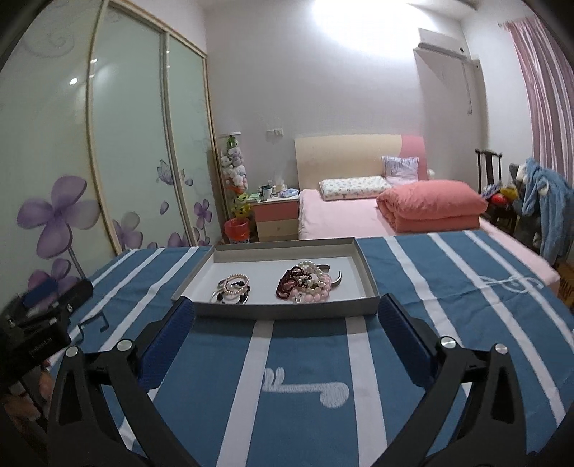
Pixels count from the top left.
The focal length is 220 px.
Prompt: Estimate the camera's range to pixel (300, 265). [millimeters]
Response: Roughly 409 millimeters from the viewpoint.

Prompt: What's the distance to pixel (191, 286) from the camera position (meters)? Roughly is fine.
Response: 0.39 meters.

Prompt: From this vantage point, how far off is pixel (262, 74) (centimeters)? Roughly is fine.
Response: It's roughly 194 centimeters from the lens.

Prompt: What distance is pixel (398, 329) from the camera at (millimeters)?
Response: Somewhere near 81 millimeters.

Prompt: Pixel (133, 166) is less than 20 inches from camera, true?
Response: no

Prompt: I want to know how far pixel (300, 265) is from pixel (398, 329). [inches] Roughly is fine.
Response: Best guess: 13 inches.

